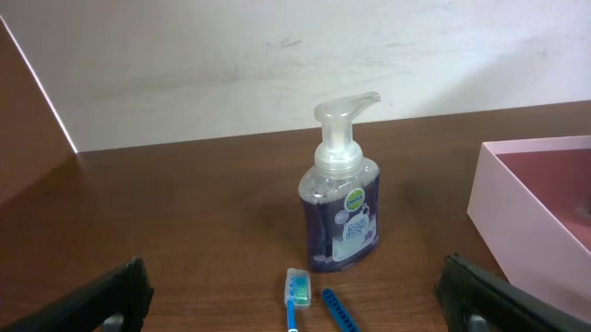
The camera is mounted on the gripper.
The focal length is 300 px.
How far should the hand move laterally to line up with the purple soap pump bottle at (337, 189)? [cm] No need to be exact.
right 4
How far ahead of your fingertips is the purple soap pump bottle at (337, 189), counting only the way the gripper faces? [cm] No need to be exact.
15
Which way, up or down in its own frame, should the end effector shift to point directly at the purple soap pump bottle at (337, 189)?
down
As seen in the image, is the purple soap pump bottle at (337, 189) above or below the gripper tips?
above
